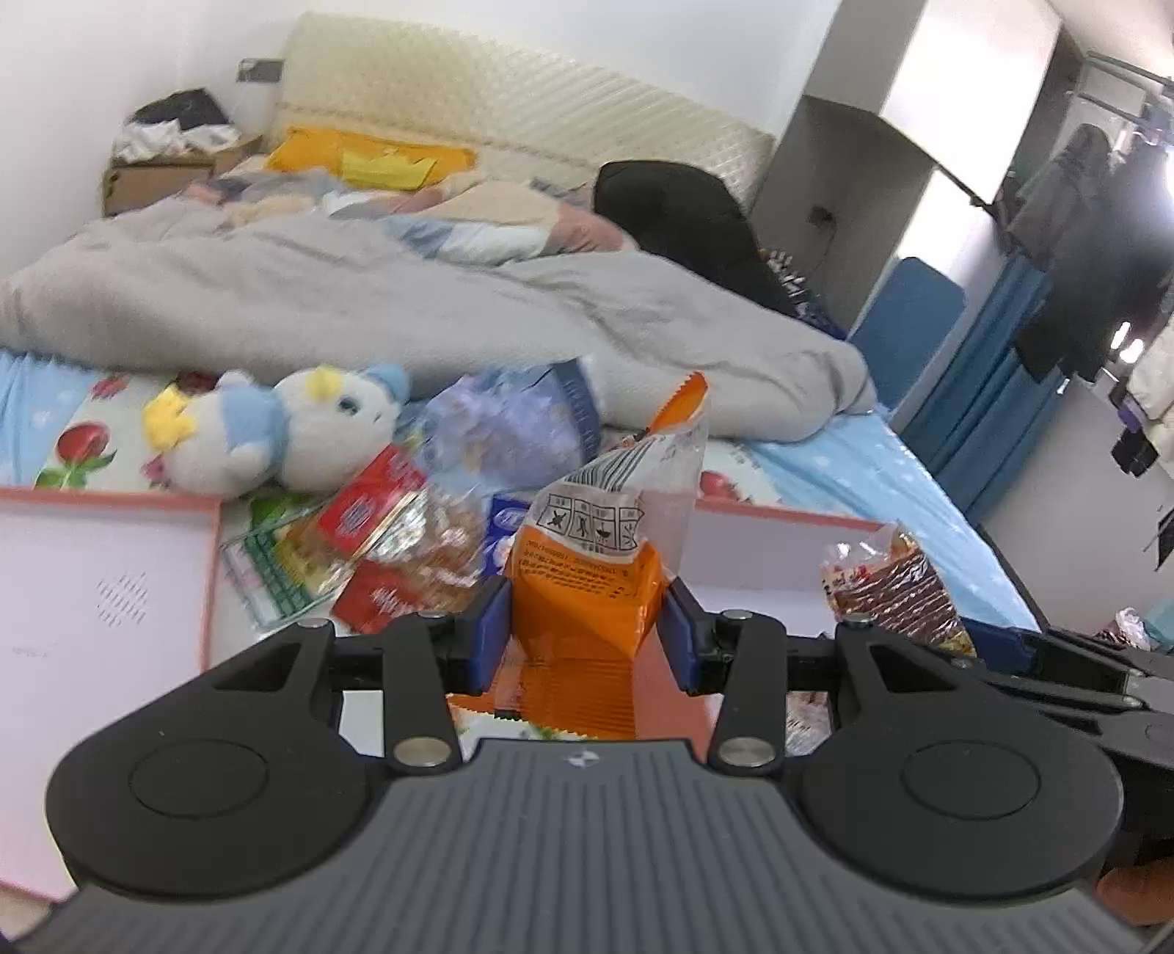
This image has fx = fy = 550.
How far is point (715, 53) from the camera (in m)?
1.606
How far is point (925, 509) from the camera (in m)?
0.899
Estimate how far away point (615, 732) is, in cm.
13.2
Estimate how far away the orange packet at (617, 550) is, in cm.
15.0
